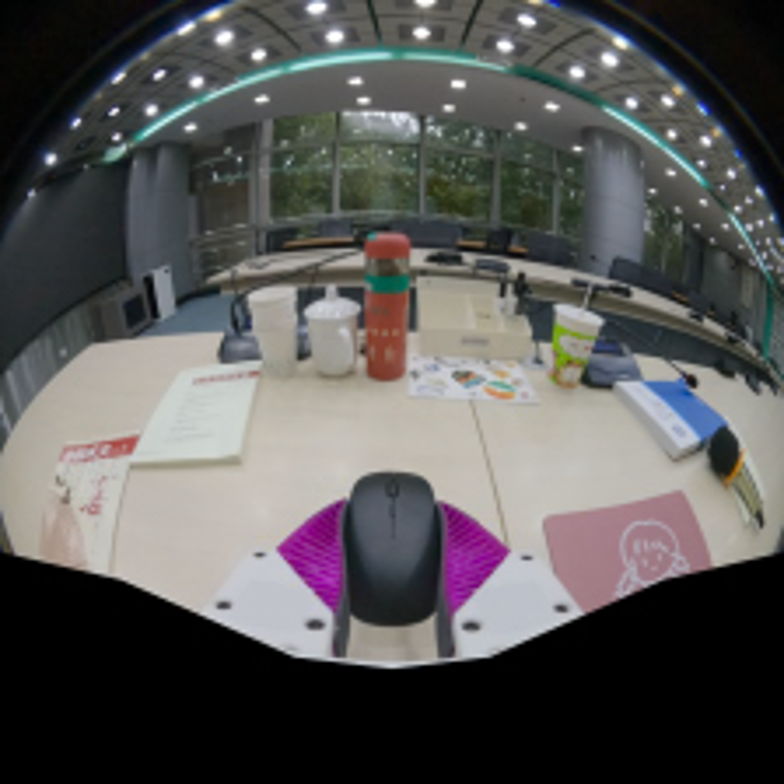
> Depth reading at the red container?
It's roughly 39.8 cm from the lens.
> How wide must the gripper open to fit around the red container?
It's about 6.2 cm across.
